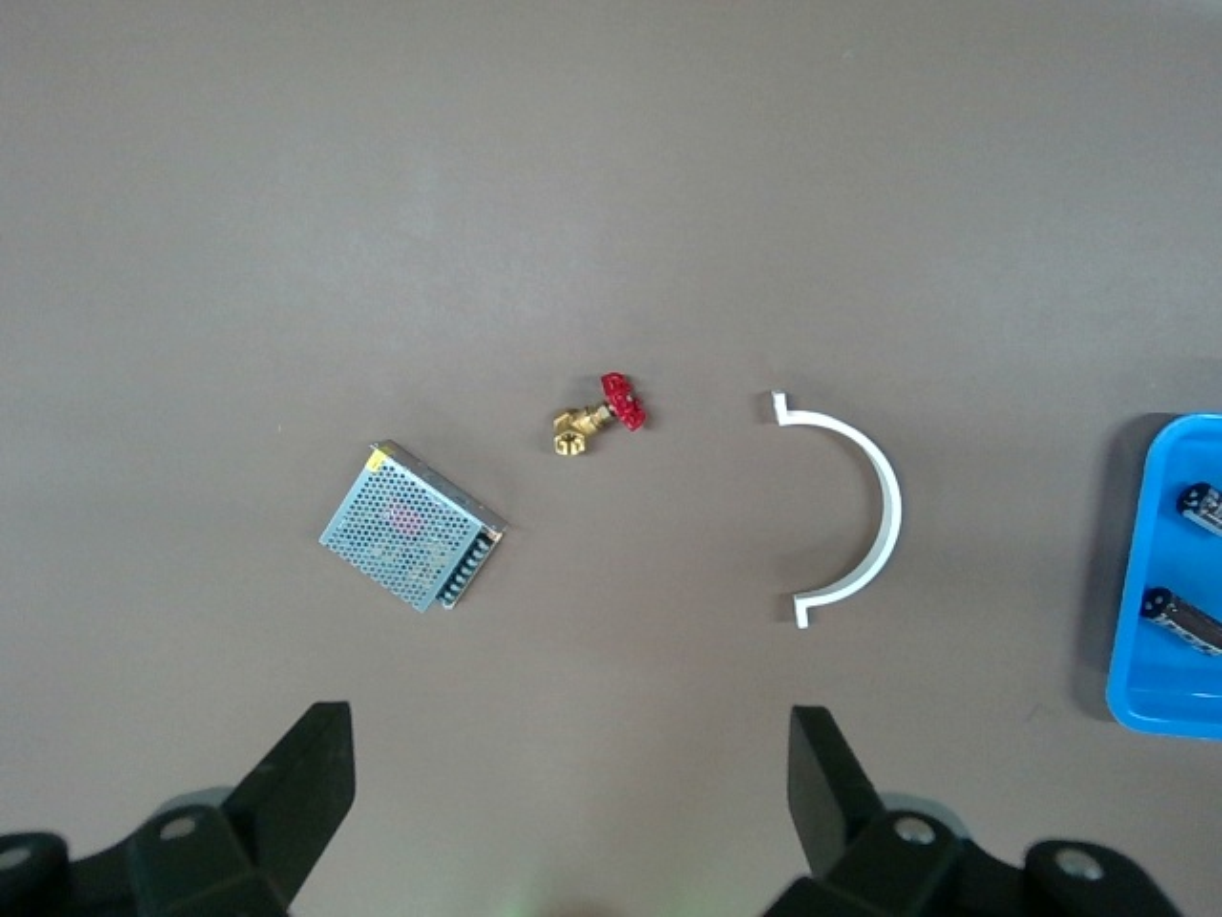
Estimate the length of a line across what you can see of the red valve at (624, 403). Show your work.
True size ≈ 4.8 cm
Edges: (608, 375), (639, 428)
Apparent size = √((639 − 608)² + (428 − 375)²) = 61 px
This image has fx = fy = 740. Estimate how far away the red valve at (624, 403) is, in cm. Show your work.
Distance = focal length × true size ÷ apparent size = 740 × 4.8 ÷ 61 = 58.2 cm
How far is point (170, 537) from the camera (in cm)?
68.4
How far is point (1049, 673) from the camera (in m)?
0.634
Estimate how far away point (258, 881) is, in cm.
8.7
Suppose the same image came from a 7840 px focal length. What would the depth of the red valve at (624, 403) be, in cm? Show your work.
Distance = focal length × true size ÷ apparent size = 7840 × 4.8 ÷ 61 = 616.9 cm
